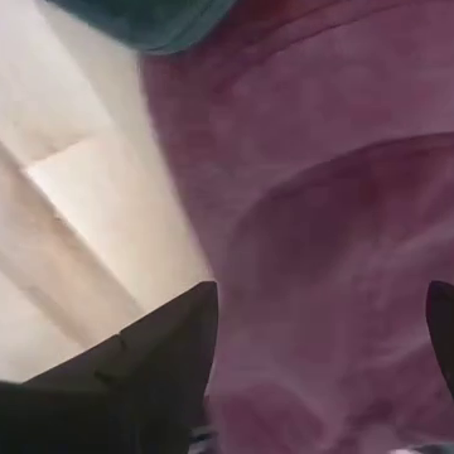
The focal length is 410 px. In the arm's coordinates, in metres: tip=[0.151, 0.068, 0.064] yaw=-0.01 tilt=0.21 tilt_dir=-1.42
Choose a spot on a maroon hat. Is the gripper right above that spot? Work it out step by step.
Maroon hat: at (391, 254)
Going straight down, the gripper lands at: (321, 265)
Offset right in the picture ≈ 0.021 m
Offset up in the picture ≈ 0.002 m
Picture right, in the arm's axes = (cos(yaw), sin(yaw)) = (cos(-0.01), sin(-0.01)) = (1.000, -0.010)
Picture up, in the arm's axes = (-sin(yaw), cos(yaw)) = (0.010, 1.000)
Move = offset right * picture right + offset up * picture up = 0.021 * (1.000, -0.010) + 0.002 * (0.010, 1.000) = (0.021, 0.002) m
Target = tip + move = (0.151, 0.068) + (0.021, 0.002) = (0.172, 0.070) m
Distance to move = sqrt(0.021^2 + 0.002^2) = 0.021 m
Lined up (within 0.02 m)? 0.021 >= 0.02, so no
